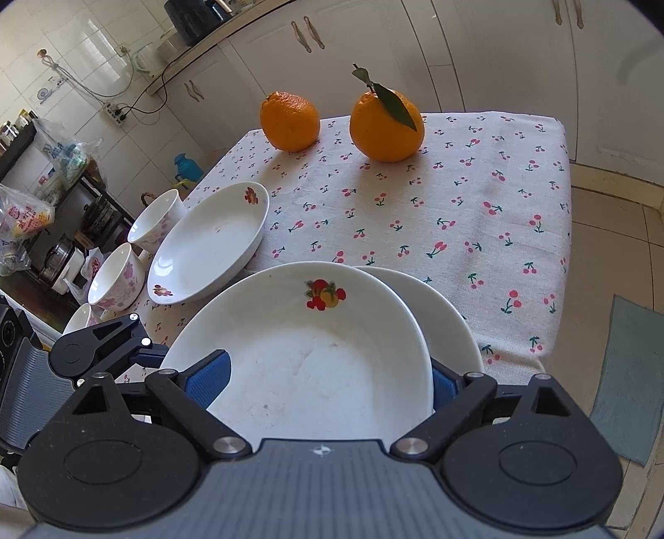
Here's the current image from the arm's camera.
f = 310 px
1. Distance, the point at <260, 293> to the point at <469, 127> in cm?
30.4
2. Distance, the held plate seen at <303, 344> to the cherry-print tablecloth seen at <457, 207> in cm?
17.5
3. Distance, the oval white dish seen at <212, 245> to the point at <493, 326> in cm?
33.1
4. Distance, the point at <519, 193> to the point at <269, 80> in cm?
124.4
5. Distance, the point at <568, 299> to the point at <507, 80> in cm?
63.8
6. Check whether the distance from the camera to the cherry-print tablecloth seen at <457, 207> exceeds 20 centimeters.
Yes.
7. Which would the camera see as farther away: the point at <519, 193> or the oval white dish seen at <212, 245>?
oval white dish seen at <212, 245>
